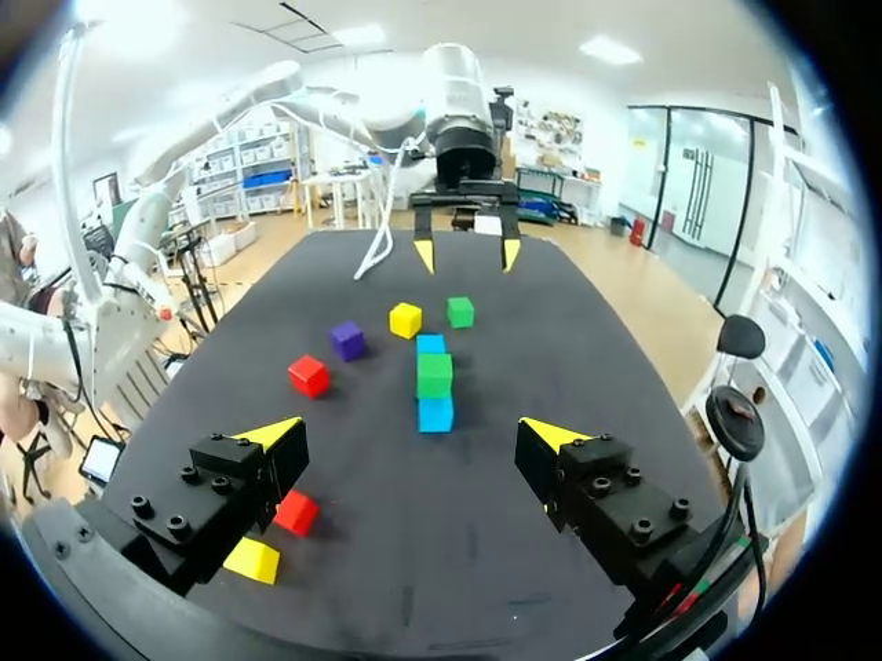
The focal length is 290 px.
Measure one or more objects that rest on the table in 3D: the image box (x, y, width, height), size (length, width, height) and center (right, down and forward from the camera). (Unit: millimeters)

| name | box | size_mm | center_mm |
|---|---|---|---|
| blue cube | [418, 397, 35, 37] | [31, 16, 29] | [-4, 81, 261] |
| red cube | [288, 355, 41, 43] | [35, 30, 30] | [-138, 54, 284] |

